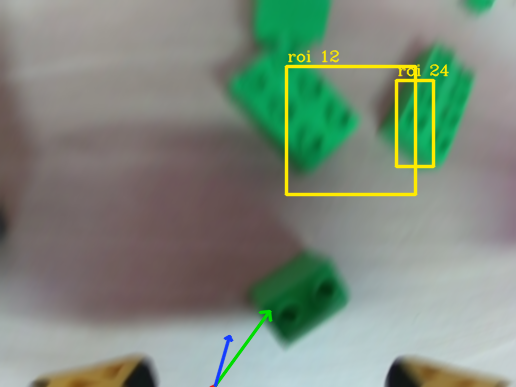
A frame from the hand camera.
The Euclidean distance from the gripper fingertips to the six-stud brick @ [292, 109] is 9.4 cm.
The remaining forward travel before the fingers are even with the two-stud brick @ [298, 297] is 2.9 cm.
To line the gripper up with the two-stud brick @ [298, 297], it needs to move 0.9 cm right.
